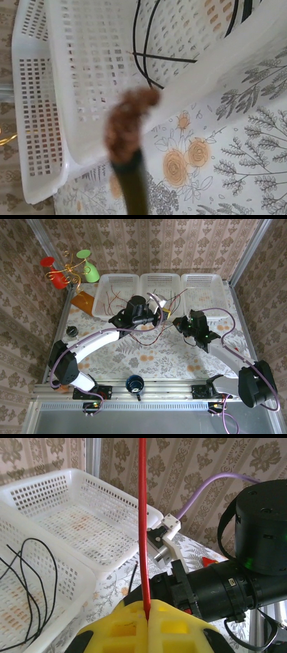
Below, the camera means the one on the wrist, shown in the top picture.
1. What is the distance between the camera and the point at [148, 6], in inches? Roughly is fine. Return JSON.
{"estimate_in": 14}
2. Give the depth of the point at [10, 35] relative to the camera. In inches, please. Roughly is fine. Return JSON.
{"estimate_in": 25}
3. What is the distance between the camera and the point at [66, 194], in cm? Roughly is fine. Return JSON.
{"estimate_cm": 61}
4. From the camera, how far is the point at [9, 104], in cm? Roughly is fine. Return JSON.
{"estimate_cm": 83}
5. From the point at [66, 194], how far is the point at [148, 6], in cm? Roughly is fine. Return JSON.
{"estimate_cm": 45}
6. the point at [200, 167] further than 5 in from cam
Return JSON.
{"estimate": true}
